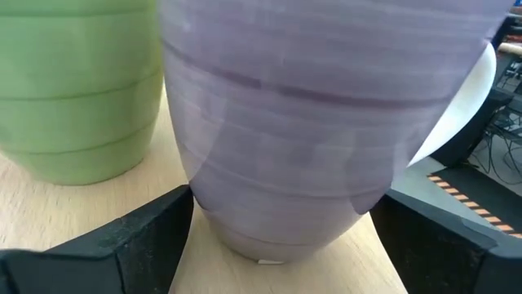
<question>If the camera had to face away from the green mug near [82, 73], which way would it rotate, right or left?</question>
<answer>Right</answer>
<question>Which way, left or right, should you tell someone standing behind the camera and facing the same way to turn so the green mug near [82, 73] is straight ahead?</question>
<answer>Left</answer>
